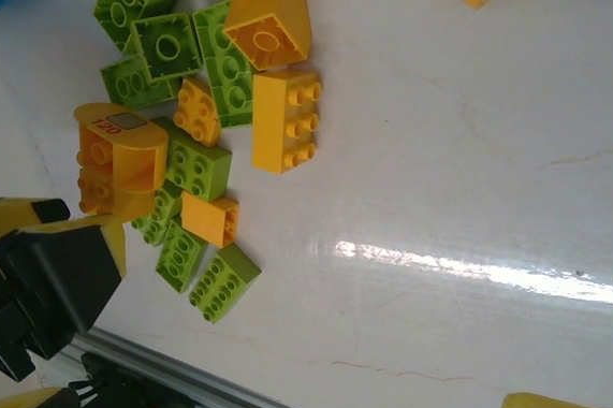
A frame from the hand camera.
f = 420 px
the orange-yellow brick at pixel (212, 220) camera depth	29.1 cm.
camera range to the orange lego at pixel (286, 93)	20.1 cm.
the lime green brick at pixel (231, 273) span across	3.1 cm.
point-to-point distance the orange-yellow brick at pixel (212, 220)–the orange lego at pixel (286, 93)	11.6 cm.
